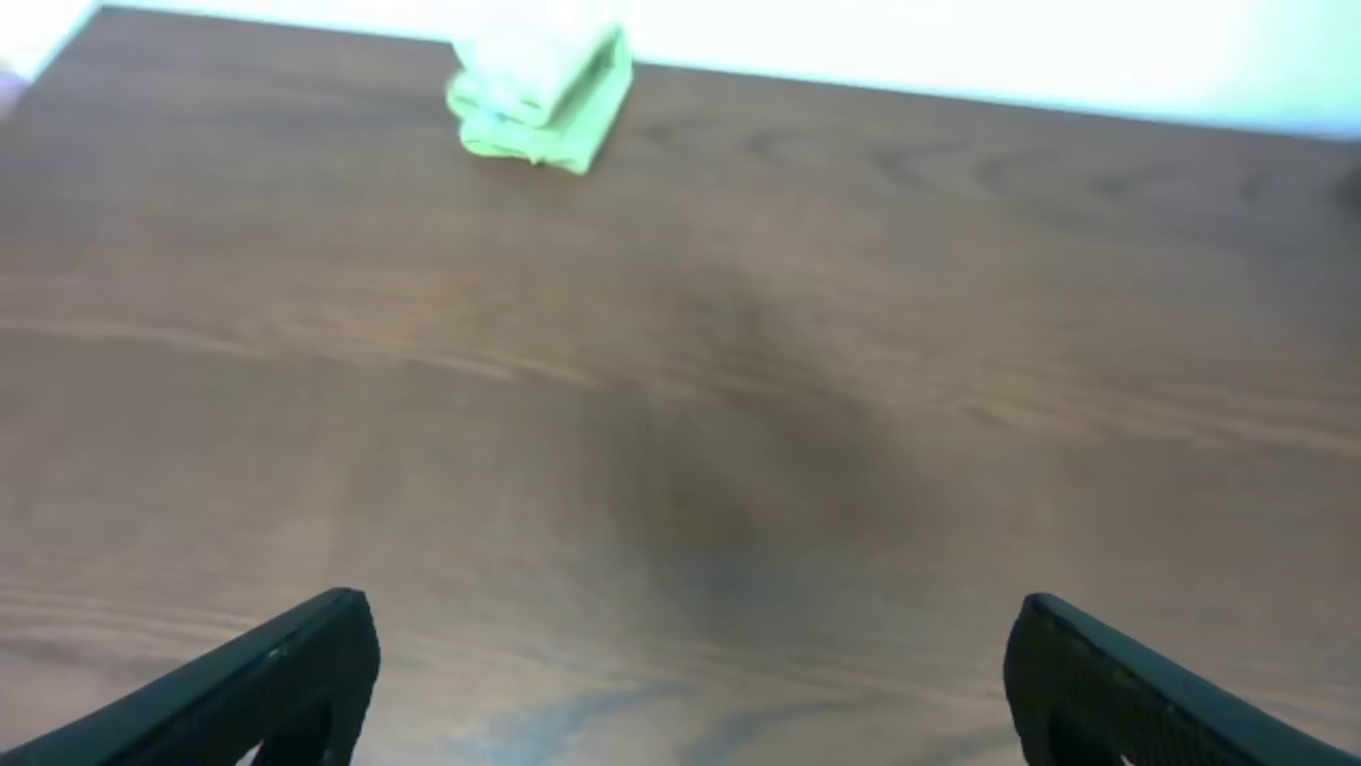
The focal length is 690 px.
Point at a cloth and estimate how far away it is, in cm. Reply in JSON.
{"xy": [543, 92], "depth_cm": 52.4}
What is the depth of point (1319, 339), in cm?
53.3
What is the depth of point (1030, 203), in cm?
58.4
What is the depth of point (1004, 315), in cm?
52.0
